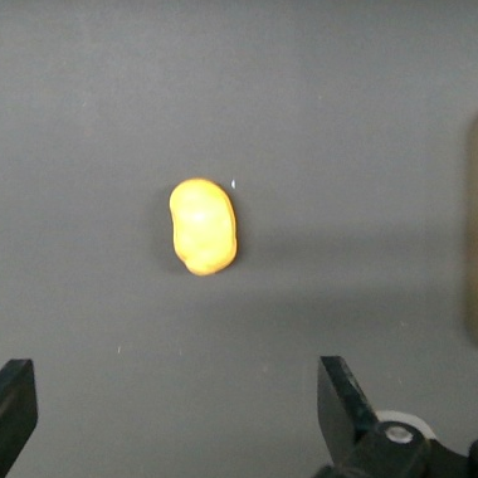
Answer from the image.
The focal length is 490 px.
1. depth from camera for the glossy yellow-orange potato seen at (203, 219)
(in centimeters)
Maybe 46.1 centimeters.
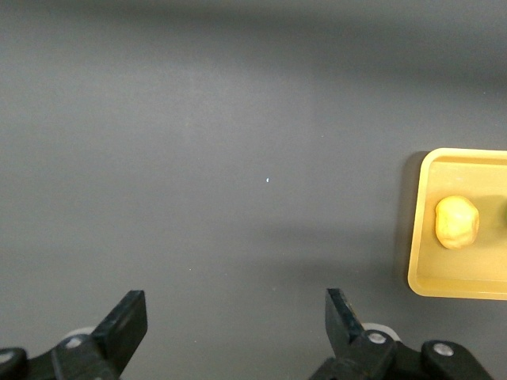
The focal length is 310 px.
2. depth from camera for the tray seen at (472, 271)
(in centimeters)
Maybe 56.7 centimeters.
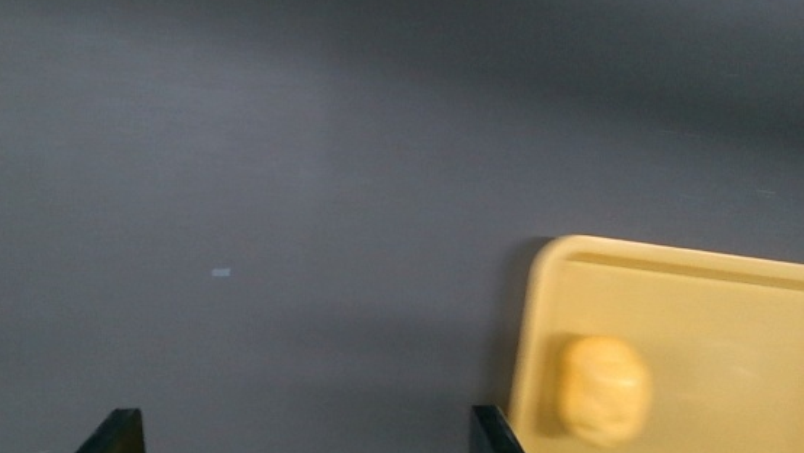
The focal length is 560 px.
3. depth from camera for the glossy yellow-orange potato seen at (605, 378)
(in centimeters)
Maybe 44.4 centimeters.
